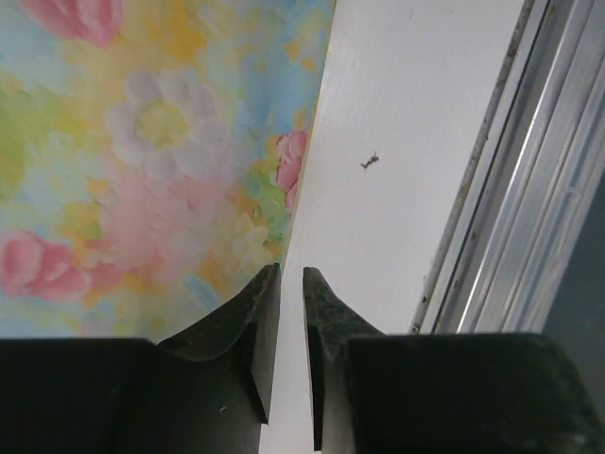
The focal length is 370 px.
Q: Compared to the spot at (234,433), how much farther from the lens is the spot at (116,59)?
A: 84 mm.
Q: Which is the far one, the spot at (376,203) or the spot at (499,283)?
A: The spot at (499,283).
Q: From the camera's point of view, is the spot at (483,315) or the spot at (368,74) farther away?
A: The spot at (483,315).
